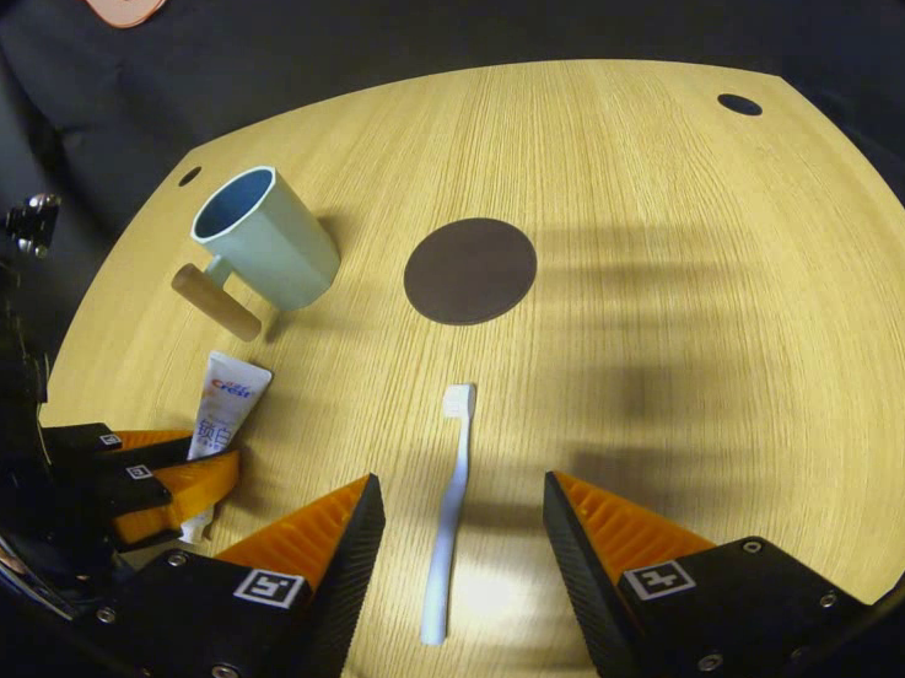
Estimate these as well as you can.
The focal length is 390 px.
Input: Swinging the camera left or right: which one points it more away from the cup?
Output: right
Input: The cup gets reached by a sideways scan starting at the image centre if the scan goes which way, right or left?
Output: left
